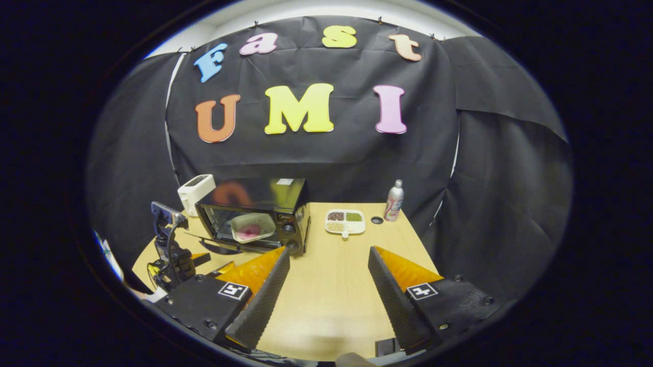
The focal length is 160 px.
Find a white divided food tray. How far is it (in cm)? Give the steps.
Location: (341, 226)
Endpoints: (324, 223), (365, 223)
Apparent span = 365 - 324 = 41 px
Physical span ≈ 15.5 cm
Depth = focal length · physical span / apparent span = 160 · 15.5 / 41 = 60.5 cm
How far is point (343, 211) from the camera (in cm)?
68.7
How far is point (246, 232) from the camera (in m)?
0.45
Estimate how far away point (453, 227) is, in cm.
72.2
